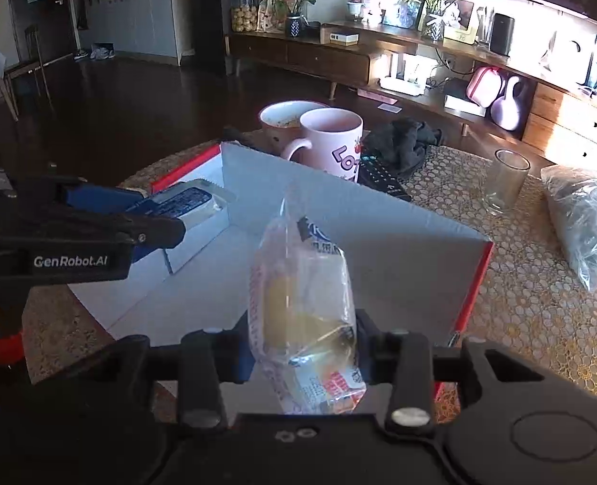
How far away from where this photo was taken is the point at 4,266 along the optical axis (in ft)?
0.293

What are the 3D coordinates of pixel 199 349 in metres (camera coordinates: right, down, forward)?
(-0.025, 0.027, 0.084)

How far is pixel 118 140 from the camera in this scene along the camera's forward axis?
180.8cm

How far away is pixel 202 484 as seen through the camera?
1.66 inches

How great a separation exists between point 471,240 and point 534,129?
4.746 ft

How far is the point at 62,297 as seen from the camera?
34.3cm

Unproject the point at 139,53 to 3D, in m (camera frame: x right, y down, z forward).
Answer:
(-1.685, -1.970, 3.094)

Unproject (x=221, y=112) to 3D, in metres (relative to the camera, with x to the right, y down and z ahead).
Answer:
(-0.467, -0.776, 1.996)

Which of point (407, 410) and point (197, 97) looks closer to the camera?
point (407, 410)

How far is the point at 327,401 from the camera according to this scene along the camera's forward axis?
11.3 cm

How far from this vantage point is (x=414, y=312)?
325 millimetres

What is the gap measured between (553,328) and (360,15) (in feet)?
6.615

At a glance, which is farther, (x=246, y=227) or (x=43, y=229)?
(x=246, y=227)

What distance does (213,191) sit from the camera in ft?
0.762

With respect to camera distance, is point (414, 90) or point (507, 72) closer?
point (507, 72)

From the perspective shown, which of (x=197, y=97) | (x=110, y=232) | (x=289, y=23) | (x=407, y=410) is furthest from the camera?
(x=197, y=97)

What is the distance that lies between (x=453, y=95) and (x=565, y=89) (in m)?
0.593

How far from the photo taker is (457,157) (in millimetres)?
555

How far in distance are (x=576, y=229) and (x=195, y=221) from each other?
0.420 meters

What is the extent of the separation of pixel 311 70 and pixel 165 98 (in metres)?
1.059

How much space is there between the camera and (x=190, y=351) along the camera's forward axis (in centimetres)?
8.3

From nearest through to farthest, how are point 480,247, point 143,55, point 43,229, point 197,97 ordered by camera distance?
point 43,229, point 480,247, point 197,97, point 143,55

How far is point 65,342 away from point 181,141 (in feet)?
5.335
